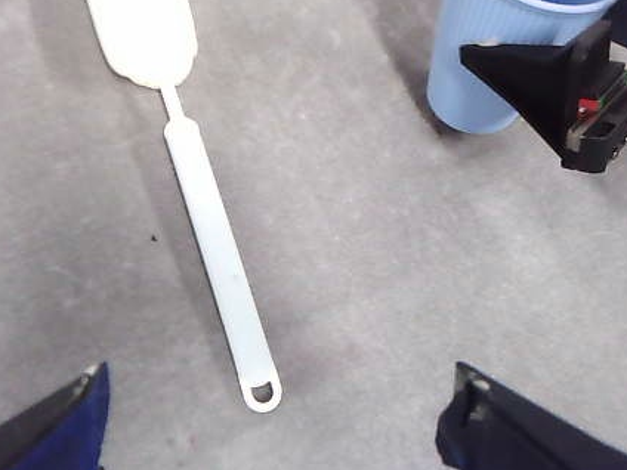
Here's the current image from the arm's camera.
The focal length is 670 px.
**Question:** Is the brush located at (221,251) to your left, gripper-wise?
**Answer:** Yep

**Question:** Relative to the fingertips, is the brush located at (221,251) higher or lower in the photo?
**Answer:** Higher

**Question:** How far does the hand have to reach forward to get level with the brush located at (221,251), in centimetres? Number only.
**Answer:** 23

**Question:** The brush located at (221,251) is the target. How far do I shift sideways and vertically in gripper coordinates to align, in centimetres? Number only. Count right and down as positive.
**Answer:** -3, 5

